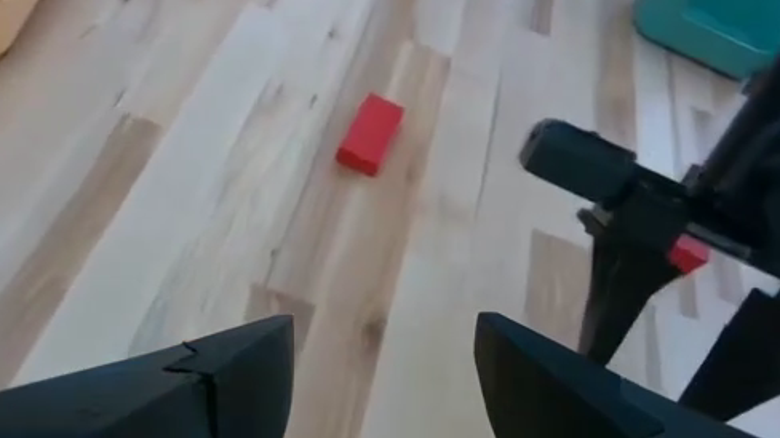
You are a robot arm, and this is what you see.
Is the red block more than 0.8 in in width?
Yep
